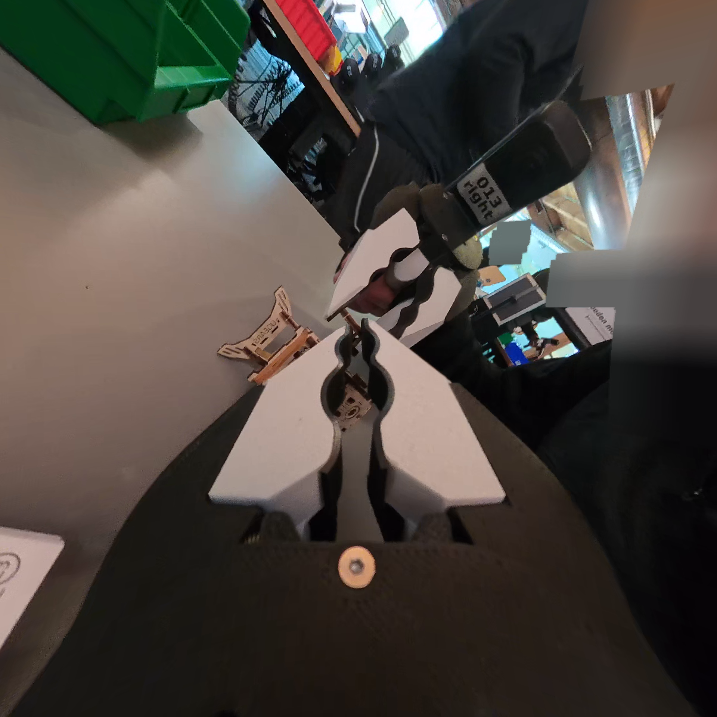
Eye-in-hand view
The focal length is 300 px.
- What is the distance between the camera and point (611,124)?
a: 3.04m
b: 6.25m
- a
- What's the depth of point (219,170) in this frame?
a: 0.31m
b: 0.47m
c: 0.21m
- a
- Work out how far point (419,330) is from the camera's viewpoint.
a: 0.30m
b: 0.18m
c: 0.81m
d: 0.49m
- b
- Tell me how far into the scene the green bin @ (128,58) sits, measured from the camera.
a: 0.09m
b: 0.37m
c: 0.18m
- c
- Is it point (184,545) or point (578,188) that's closer to the camera?
a: point (184,545)
b: point (578,188)
- a
- In terms of depth, which comes first from the camera: point (240,101) or point (429,320)?
a: point (429,320)
b: point (240,101)
- a
